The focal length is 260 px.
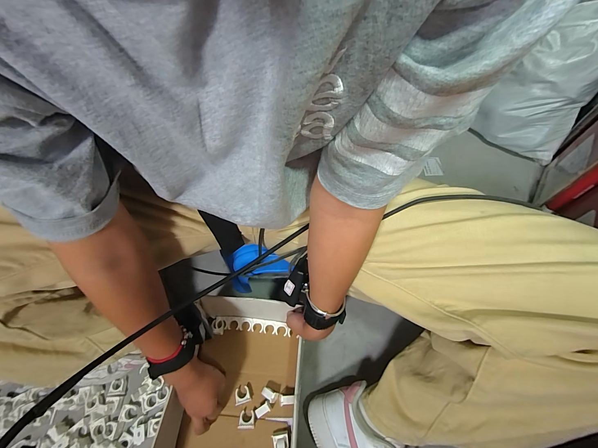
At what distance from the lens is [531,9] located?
10.7 cm

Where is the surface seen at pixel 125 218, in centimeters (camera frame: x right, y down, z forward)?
(-17.3, -0.5, 26.0)

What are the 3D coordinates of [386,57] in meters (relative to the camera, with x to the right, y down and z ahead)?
(0.042, -0.080, 0.126)

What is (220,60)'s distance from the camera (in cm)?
15.4

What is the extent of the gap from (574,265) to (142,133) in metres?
0.38

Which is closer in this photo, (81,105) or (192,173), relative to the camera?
(81,105)

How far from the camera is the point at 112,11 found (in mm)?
133

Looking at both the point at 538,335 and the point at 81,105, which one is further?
the point at 538,335

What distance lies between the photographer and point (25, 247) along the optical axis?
0.27 meters

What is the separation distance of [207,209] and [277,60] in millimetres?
170

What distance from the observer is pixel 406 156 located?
170mm

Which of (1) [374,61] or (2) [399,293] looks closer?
(1) [374,61]

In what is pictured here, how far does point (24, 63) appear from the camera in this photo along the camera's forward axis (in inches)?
5.29

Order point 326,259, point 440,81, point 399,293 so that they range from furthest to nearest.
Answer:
point 399,293 → point 326,259 → point 440,81

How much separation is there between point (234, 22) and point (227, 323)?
0.54 m

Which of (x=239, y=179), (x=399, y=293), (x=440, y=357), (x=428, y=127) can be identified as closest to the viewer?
(x=428, y=127)

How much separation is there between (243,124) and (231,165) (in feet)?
0.17

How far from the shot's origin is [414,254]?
29.9cm

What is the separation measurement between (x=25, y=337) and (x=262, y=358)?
0.36 m

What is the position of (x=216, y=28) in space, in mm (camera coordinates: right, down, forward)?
(-44, -106, 141)

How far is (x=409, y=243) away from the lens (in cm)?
29.9

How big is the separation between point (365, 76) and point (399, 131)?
0.04 m

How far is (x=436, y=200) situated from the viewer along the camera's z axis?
29.0cm
